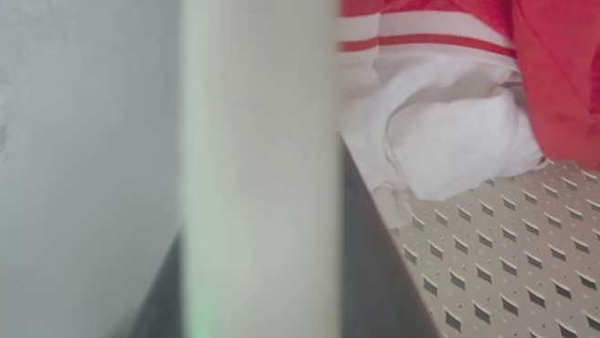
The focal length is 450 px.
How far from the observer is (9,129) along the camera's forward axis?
273 mm

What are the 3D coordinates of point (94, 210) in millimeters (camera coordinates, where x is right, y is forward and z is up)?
(-130, 290, -26)

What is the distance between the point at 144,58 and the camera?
25.8 centimetres

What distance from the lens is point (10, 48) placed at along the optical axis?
25.0 centimetres

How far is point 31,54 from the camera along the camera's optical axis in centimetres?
25.2

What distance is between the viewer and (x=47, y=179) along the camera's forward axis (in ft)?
0.96

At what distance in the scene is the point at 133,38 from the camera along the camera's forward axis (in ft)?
0.82

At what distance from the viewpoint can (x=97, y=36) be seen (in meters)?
0.25

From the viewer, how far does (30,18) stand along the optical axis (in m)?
0.24

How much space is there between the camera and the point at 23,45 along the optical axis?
9.83 inches
